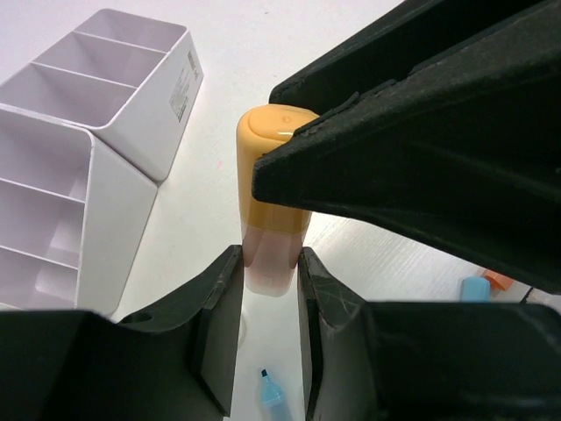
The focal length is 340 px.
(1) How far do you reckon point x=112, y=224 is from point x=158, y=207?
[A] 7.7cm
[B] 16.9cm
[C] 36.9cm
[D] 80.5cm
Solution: [A] 7.7cm
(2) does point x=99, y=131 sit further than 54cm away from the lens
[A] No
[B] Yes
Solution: [A] No
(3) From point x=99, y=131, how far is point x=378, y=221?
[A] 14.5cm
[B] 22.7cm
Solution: [B] 22.7cm
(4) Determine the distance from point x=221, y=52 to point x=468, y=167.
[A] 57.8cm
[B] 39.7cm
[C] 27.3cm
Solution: [B] 39.7cm
